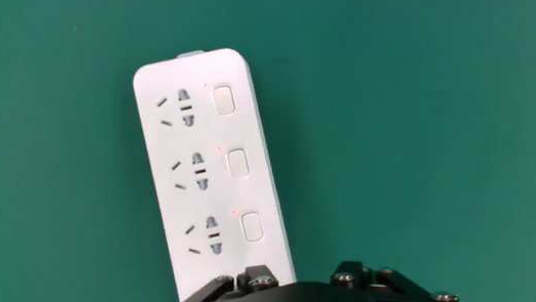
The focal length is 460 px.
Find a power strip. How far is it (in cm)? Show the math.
Location: (198, 113)
Endpoints: (186, 55), (234, 275)
Size in pixels = √((234 - 186)² + (275 - 55)²) = 225 px
Real size ≈ 14.5 cm
Distance = focal length × real size / size in pixels = 460 × 14.5 / 225 = 29.6 cm
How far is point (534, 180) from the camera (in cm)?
32.4
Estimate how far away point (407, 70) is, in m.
0.327
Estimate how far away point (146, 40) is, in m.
0.328
